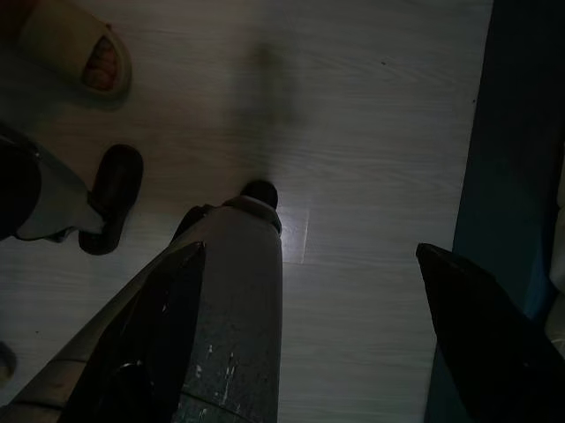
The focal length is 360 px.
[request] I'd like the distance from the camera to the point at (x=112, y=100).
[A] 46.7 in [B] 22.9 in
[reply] [B] 22.9 in
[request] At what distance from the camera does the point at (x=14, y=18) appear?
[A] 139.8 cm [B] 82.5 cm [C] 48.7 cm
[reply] [C] 48.7 cm
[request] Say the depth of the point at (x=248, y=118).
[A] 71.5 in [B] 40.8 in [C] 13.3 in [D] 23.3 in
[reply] [D] 23.3 in
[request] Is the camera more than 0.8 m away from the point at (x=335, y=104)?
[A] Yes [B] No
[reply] [B] No
